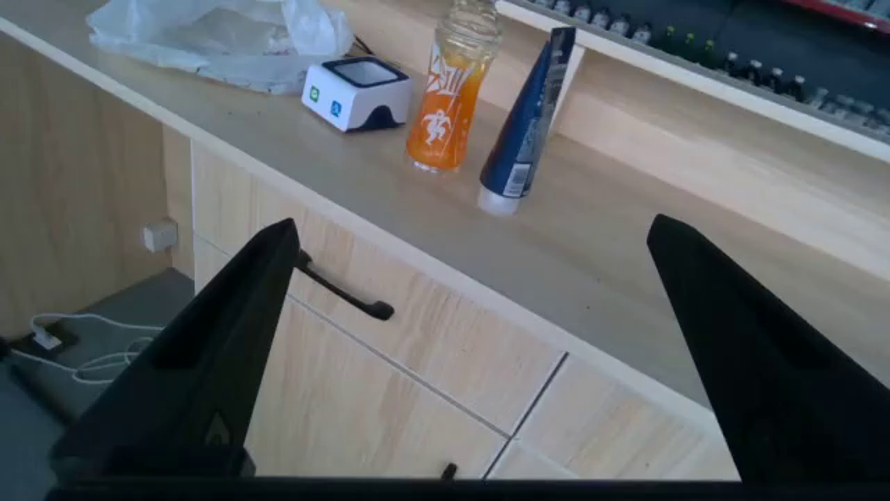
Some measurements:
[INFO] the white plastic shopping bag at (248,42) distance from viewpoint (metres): 0.747
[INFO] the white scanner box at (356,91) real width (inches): 5.5
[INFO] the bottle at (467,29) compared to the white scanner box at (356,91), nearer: bottle
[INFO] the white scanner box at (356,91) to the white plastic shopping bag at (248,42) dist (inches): 13.2
